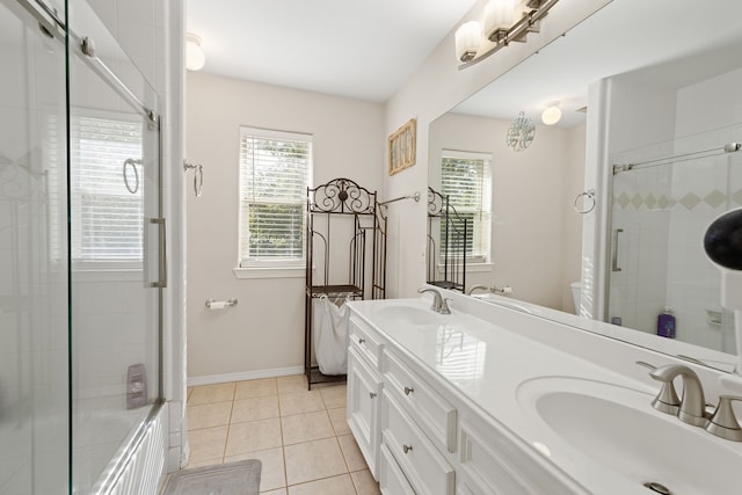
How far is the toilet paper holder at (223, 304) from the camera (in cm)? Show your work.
Edge pixels: (205, 305), (237, 304)
Real span ≈ 26.3 cm
Span in the image = √((237 - 205)² + (305 - 304)²) = 32 px
Focal length ≈ 320 px
Depth = focal length × real span / span in the image = 320 × 26.3 / 32 = 263.0 cm
